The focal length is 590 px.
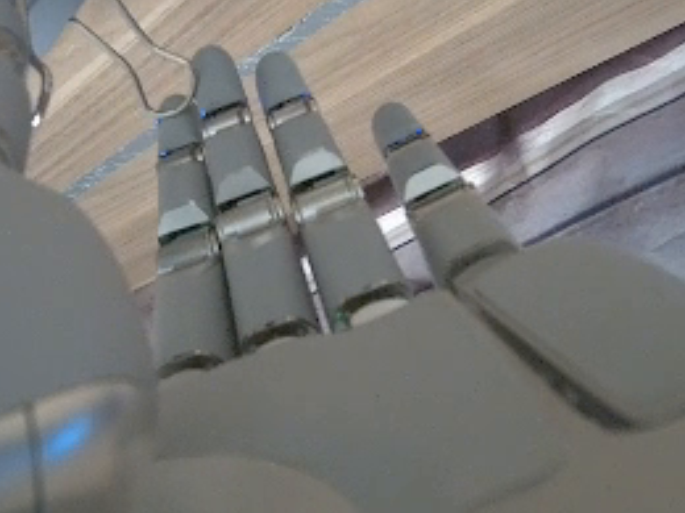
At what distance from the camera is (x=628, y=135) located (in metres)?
0.52

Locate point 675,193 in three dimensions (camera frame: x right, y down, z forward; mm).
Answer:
(246, -47, 505)

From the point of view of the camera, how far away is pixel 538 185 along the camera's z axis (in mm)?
536

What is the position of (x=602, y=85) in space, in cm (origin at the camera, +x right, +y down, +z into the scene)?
(20.3, -13.0, 51.8)

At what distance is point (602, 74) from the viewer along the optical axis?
51.5 centimetres

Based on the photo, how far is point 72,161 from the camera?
1.184ft

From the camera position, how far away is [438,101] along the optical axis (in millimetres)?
466

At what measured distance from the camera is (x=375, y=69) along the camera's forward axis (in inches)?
15.22

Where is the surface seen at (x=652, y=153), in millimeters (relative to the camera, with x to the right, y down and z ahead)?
(234, -77, 510)

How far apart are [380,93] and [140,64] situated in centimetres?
18.4

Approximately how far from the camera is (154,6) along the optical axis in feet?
0.83

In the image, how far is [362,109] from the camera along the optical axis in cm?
43.4

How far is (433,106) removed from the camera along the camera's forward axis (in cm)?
47.3
